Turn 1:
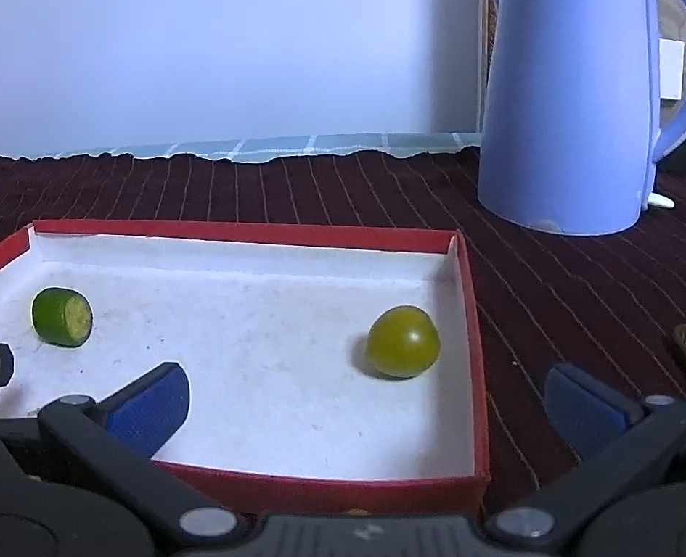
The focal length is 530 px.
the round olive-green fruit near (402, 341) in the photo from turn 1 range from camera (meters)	0.25
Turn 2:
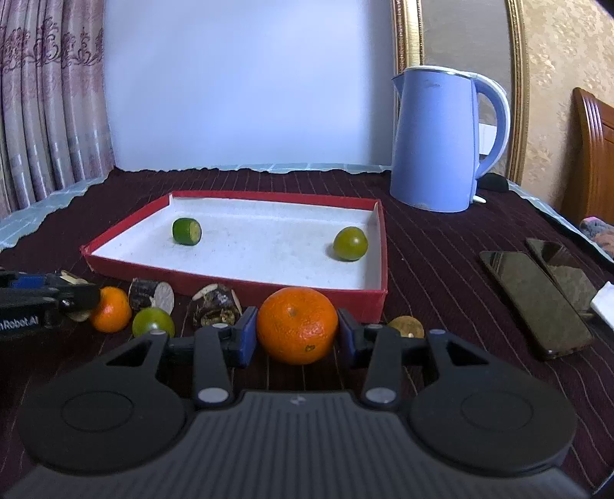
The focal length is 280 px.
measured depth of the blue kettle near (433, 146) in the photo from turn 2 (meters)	0.39
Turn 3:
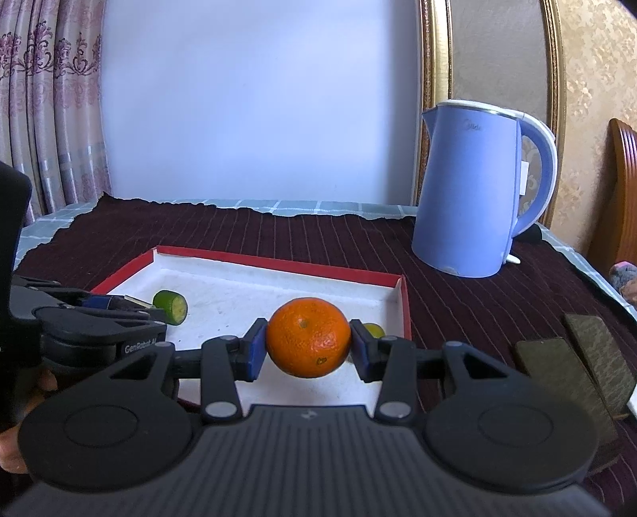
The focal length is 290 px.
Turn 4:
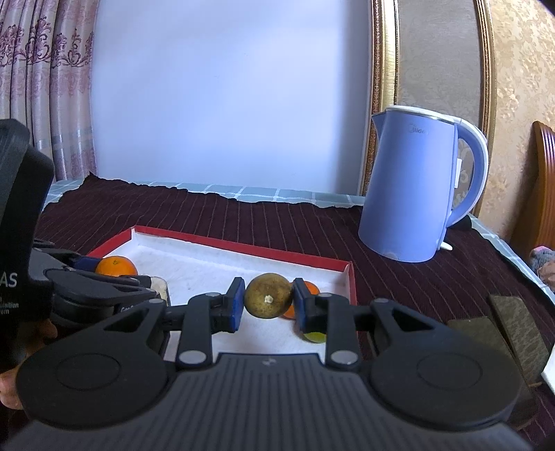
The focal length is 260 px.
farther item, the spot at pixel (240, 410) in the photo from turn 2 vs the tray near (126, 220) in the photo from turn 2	tray near (126, 220) in the photo from turn 2
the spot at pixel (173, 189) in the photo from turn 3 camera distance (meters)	1.01
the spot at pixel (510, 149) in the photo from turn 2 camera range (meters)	0.64
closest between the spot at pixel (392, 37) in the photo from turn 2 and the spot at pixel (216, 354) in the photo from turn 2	spot at pixel (216, 354) in the photo from turn 2
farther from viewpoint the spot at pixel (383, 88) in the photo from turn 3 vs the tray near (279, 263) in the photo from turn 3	spot at pixel (383, 88) in the photo from turn 3
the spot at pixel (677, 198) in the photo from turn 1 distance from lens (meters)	0.44
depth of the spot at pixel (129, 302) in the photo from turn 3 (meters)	0.20
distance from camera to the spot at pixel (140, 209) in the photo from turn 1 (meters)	0.47
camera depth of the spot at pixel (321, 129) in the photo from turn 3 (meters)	0.81
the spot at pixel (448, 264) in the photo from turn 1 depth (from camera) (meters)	0.33
